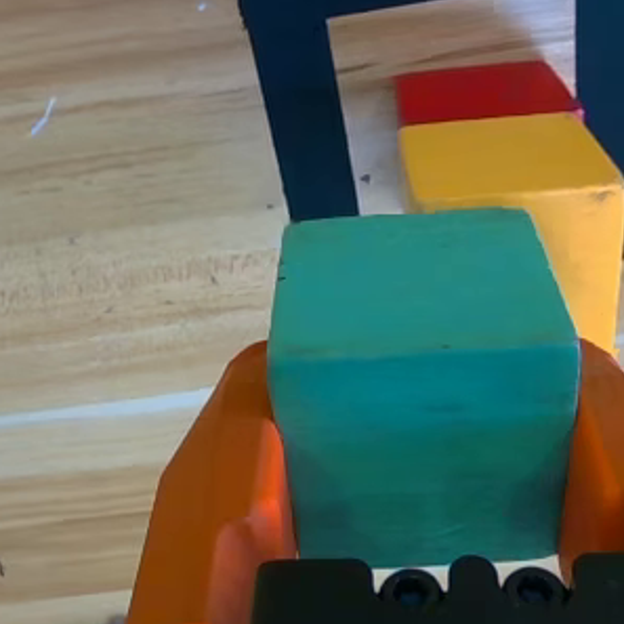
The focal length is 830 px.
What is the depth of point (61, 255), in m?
0.241
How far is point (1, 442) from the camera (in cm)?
27.9
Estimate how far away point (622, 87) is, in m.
0.218
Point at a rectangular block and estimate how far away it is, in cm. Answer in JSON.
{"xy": [421, 335], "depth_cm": 10.9}
